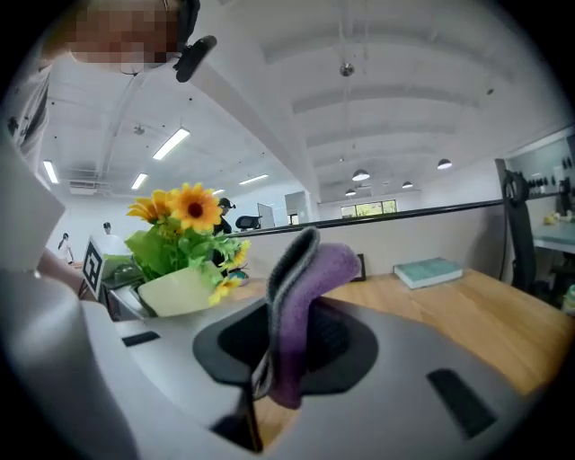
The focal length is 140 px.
Estimate the camera's range to the point at <350, 130>. -> About 3173 millimeters
Which of the point at <274, 288> and the point at <400, 314> is at the front, depth-wise? -> The point at <274, 288>
Give the depth of the point at <381, 244> relative to the camera. -> About 507 millimeters
Tell me the distance between the point at <350, 130> and the point at <400, 314>. -> About 4451 millimeters
Verify: the point at <250, 109> has smaller depth from the camera than the point at <322, 263>. -> No
how far between the point at <322, 263> and the point at <274, 288> -> About 35 millimeters
How far does the point at <320, 265> lie from the point of view of this shot? -> About 83 millimeters
